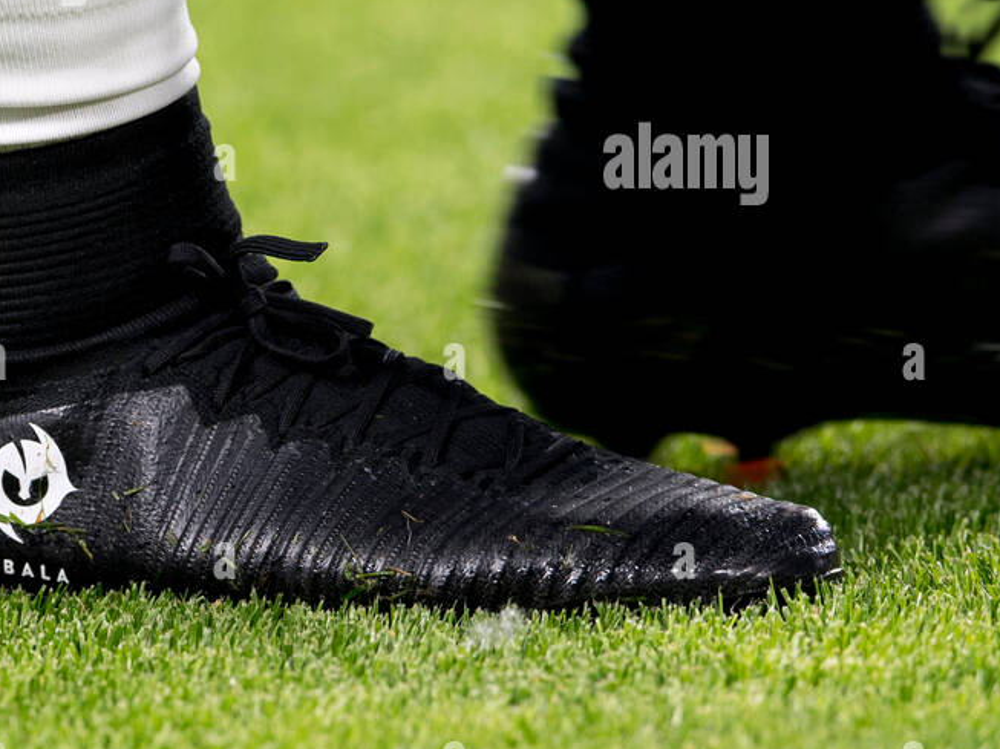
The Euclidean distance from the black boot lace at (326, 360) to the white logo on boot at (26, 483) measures 3.3in.
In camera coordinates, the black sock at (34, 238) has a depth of 34.0in.
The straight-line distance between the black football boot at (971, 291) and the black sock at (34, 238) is 10.5in.
